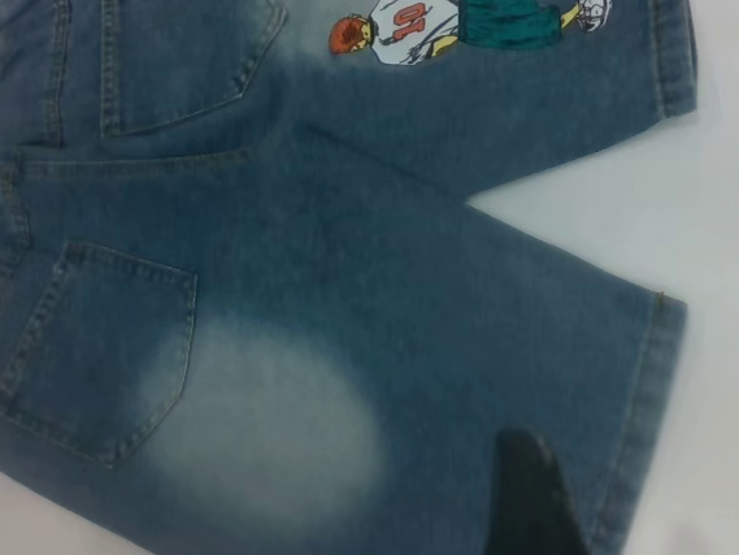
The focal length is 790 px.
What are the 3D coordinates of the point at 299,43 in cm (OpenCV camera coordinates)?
(-4.4, -14.7, 49.6)

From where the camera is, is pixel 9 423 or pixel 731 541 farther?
pixel 9 423

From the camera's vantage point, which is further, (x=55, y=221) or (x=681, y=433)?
(x=55, y=221)

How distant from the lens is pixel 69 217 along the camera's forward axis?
505 millimetres

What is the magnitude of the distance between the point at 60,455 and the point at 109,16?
299mm

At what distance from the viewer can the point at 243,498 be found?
417 mm

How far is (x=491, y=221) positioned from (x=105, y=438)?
0.814 ft

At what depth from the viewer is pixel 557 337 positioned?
38.7 cm

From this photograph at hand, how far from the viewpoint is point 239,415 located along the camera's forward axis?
430mm

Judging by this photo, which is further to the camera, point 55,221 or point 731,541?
point 55,221

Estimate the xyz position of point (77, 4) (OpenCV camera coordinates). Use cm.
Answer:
(-20.8, -19.5, 57.0)

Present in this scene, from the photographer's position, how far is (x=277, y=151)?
472 mm

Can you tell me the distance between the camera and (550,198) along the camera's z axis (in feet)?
1.354

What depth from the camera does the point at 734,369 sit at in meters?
0.359

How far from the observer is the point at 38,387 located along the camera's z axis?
1.571 feet

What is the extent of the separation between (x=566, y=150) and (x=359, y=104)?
126mm

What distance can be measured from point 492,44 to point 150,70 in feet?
0.752

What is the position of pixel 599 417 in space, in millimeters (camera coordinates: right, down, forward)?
(107, 66, 371)

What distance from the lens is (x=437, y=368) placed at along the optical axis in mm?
402

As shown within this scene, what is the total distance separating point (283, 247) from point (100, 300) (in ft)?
0.397

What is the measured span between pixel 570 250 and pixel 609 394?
0.075 meters
